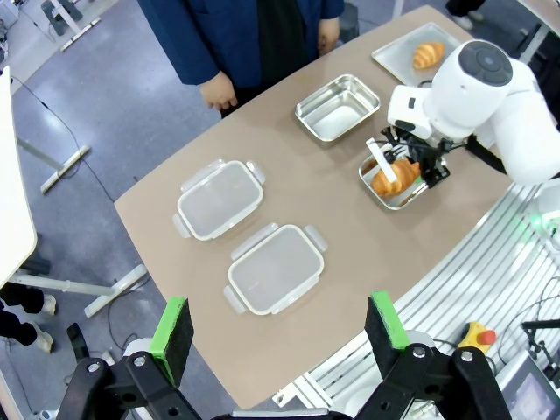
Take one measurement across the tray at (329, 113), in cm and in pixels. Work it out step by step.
True size ≈ 12.4 cm
Edges: (321, 87), (353, 127)
Size in the image = √((353 - 321)² + (127 - 87)²) = 51 px
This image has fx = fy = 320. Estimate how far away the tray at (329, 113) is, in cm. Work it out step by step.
Distance = focal length × true size / size in the image = 320 × 12.4 / 51 = 77.8 cm
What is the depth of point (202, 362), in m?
1.45
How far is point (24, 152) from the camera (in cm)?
200.1
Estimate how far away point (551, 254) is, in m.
0.71
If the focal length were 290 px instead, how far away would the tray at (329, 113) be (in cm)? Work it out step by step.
Distance = focal length × true size / size in the image = 290 × 12.4 / 51 = 70.5 cm
